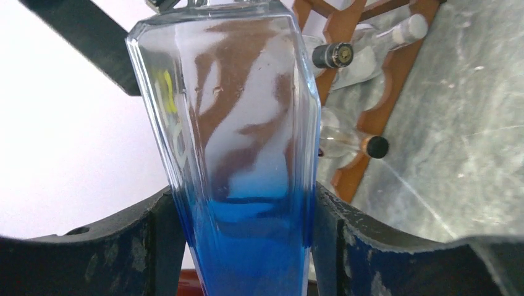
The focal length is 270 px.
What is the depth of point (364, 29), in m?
0.422
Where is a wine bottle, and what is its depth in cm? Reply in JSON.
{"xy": [374, 43], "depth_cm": 41.2}
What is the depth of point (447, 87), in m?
0.331
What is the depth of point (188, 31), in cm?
7.1
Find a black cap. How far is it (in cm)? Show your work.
Pixel: (377, 147)
Edge pixels: (373, 158), (381, 136)
Span in pixels = √((381 − 373)² + (158 − 136)²) = 23 px
Real span ≈ 2.9 cm
Distance = focal length × real span ÷ span in pixels = 270 × 2.9 ÷ 23 = 34.0 cm
